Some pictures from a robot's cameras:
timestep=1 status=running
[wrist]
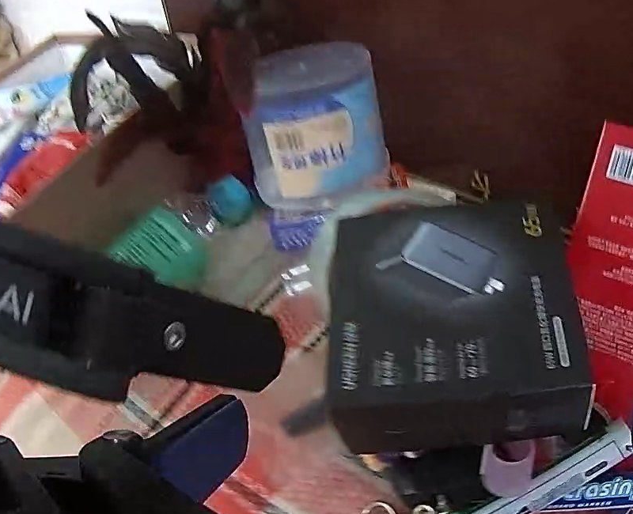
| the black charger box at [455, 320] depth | 23 cm |
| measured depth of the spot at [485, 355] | 21 cm |
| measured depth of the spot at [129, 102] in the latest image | 49 cm |
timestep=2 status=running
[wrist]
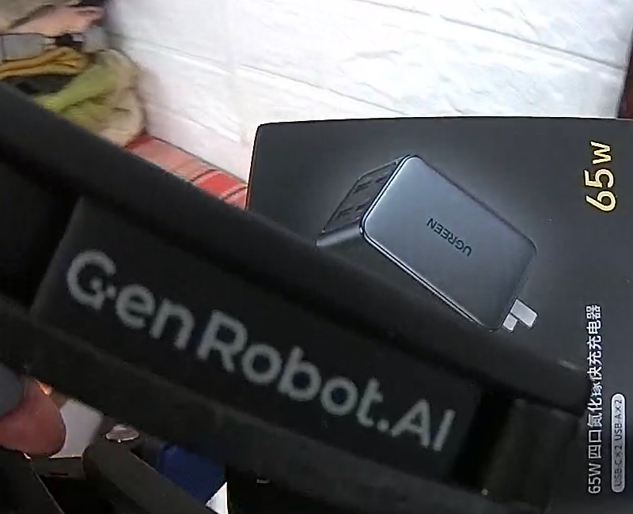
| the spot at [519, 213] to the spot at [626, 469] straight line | 6 cm |
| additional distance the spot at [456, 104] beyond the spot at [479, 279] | 24 cm |
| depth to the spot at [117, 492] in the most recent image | 8 cm |
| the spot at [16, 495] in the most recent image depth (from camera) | 7 cm |
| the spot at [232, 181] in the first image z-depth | 43 cm |
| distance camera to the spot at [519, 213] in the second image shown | 12 cm |
